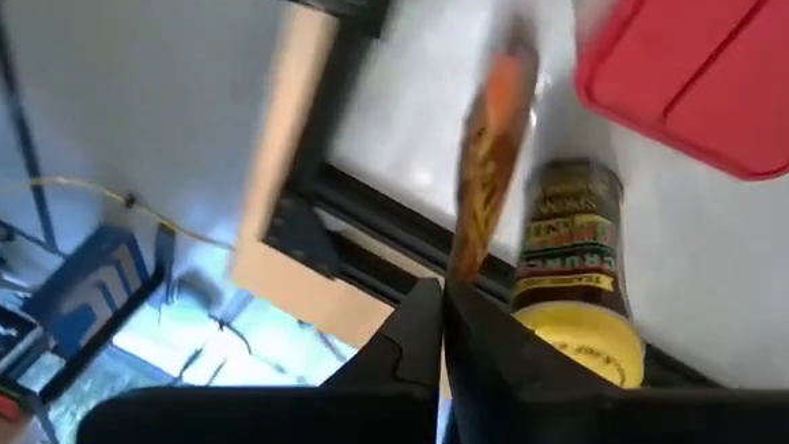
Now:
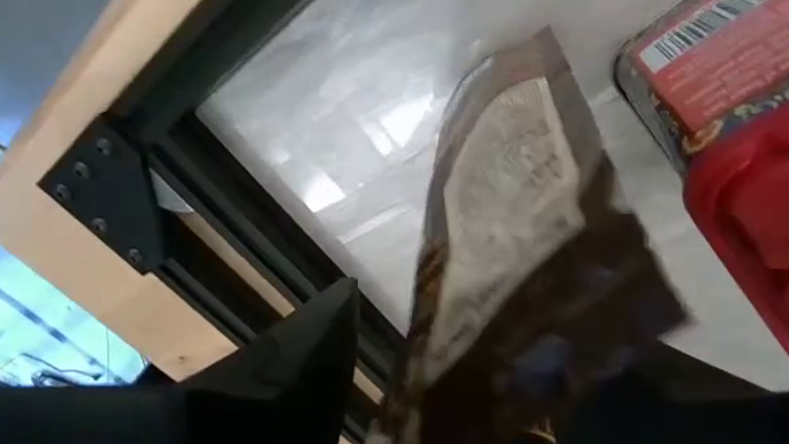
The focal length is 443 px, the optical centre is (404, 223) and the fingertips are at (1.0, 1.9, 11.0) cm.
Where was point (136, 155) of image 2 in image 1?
[305, 202]
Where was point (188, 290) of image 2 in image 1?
[361, 282]
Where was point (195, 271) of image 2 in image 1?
[363, 268]
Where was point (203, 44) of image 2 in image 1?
[317, 119]
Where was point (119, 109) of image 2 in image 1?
[290, 177]
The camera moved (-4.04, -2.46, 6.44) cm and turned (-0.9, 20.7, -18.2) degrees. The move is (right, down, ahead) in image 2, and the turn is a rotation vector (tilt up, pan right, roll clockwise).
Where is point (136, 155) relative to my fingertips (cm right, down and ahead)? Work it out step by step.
In image 1: (305, 202)
Lens distortion: small
With the camera's turn undone = (305, 202) rotated by (0.9, -20.7, 18.2) degrees = (132, 128)
Shift in y = 128 - 155 = -27 px
Pixels from centre = 128 - 223 = -95 px
Depth = (focal length × move down - pixels from centre × move ahead) / shift = (443 × (-2.46) - (-95) × 6.44) / (-27) = (-1089.78 - (-611.8)) / (-27) = -477.98 / (-27) = 17.7 cm
Right of the camera = (x - centre x) × depth / focal length = (136 - 404) × 17.7 / 443 = -10.7 cm
Down from the camera = (y - centre y) × depth / focal length = (155 - 223) × 17.7 / 443 = -2.7 cm
Offset = (right, down, depth) - fingertips = (-10.7, -2.7, 17.7) - (1.0, 1.9, 11.0) = (-11.7, -4.6, 6.7) cm
Would the fingertips close on that exact spot? no
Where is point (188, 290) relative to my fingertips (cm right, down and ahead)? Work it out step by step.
In image 1: (361, 282)
Lens distortion: small
With the camera's turn undone = (361, 282) rotated by (0.9, -20.7, 18.2) degrees = (171, 236)
Shift in y = 236 - 290 = -54 px
Pixels from centre = 236 - 223 = 13 px
Depth = (focal length × move down - pixels from centre × move ahead) / shift = (443 × (-2.46) - 13 × 6.44) / (-54) = (-1089.78 - 83.72) / (-54) = -1173.5 / (-54) = 21.7 cm
Right of the camera = (x - centre x) × depth / focal length = (188 - 404) × 21.7 / 443 = -10.6 cm
Down from the camera = (y - centre y) × depth / focal length = (290 - 223) × 21.7 / 443 = 3.3 cm
Offset = (right, down, depth) - fingertips = (-10.6, 3.3, 21.7) - (1.0, 1.9, 11.0) = (-11.6, 1.4, 10.7) cm
Would the fingertips close on that exact spot? no
